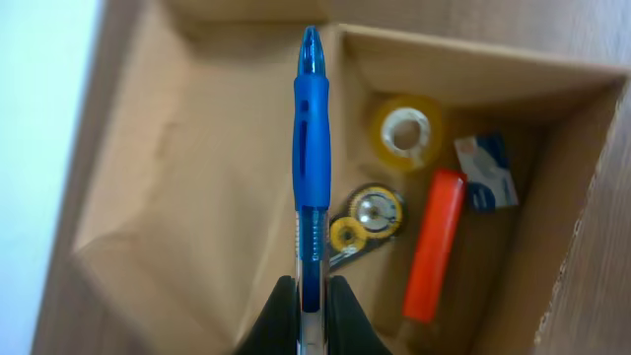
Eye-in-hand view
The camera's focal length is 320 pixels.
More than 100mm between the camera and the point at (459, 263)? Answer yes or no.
Yes
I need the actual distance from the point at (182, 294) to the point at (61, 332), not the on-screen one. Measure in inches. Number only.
11.4
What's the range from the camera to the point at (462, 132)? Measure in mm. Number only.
238
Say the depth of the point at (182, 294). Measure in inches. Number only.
8.4
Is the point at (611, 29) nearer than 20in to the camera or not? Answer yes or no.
Yes
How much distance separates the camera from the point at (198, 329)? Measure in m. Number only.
0.197
